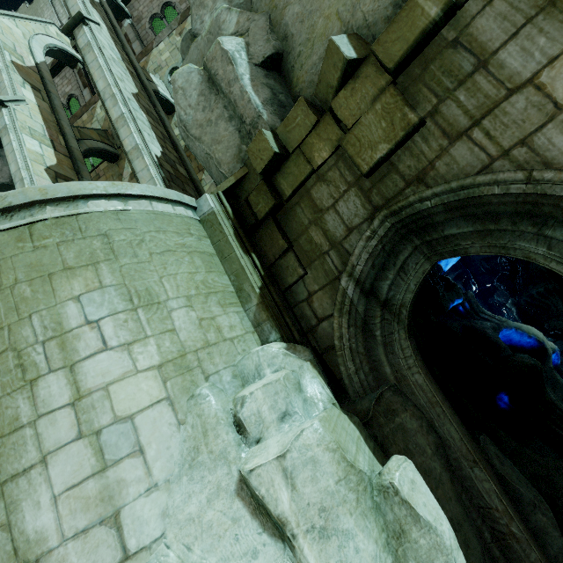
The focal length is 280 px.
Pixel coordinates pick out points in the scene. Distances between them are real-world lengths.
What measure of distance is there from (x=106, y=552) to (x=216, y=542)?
3.24ft

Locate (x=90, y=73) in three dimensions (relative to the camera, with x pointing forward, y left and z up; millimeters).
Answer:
(9125, 6202, 6744)

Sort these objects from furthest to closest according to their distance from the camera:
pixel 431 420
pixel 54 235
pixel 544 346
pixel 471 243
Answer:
pixel 544 346 → pixel 431 420 → pixel 471 243 → pixel 54 235

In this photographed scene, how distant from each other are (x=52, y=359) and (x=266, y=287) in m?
2.97

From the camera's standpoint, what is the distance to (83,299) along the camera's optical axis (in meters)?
3.35

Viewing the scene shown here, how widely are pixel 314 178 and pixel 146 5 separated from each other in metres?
21.6

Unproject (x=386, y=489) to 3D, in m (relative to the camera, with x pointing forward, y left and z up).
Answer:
(2.89, -1.08, -2.14)

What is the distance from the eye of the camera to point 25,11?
23.1 meters

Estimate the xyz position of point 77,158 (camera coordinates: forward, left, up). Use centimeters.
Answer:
(1199, 868, 523)

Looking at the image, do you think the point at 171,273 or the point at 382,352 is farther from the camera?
the point at 382,352

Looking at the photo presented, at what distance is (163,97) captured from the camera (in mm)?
13727

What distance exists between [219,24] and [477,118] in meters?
6.00

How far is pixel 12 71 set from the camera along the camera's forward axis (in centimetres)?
1163

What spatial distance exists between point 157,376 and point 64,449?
1.01 m

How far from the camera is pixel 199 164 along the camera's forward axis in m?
14.0

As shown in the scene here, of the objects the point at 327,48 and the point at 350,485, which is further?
the point at 327,48

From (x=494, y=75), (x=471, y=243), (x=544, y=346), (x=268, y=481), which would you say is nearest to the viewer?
(x=268, y=481)

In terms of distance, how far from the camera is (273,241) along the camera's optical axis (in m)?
5.26

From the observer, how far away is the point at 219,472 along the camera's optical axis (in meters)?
2.93

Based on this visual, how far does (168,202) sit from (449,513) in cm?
622

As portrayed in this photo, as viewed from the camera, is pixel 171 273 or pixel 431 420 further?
pixel 431 420

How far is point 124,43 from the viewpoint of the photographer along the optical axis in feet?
38.9

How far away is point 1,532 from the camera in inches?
101
